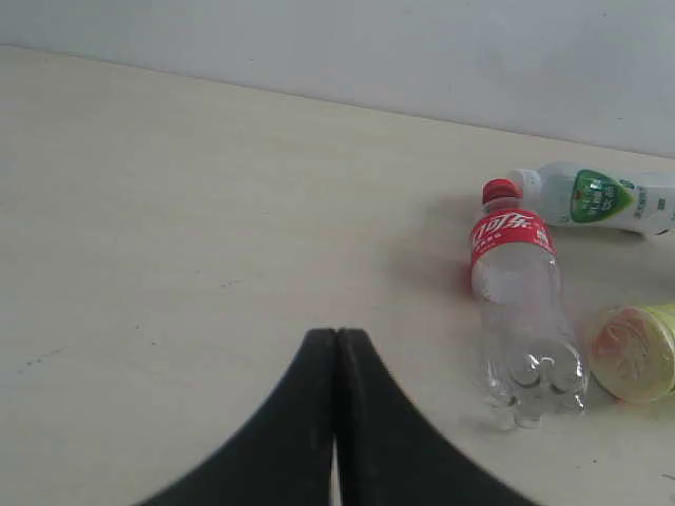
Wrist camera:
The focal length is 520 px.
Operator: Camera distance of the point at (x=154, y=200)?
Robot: ~43.6 centimetres.
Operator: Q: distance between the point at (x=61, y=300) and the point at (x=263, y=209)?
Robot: ~17.7 centimetres.
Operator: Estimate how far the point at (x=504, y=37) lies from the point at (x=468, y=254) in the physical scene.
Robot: ~33.9 centimetres.
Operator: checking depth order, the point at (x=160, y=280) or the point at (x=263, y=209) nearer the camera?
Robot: The point at (x=160, y=280).
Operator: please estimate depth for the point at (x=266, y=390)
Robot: ~31.0 centimetres.
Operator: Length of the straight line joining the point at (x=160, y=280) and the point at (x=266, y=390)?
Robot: ~11.5 centimetres.
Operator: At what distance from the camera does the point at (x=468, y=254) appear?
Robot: ~46.1 centimetres.
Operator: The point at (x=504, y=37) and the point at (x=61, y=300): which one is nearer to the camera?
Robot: The point at (x=61, y=300).
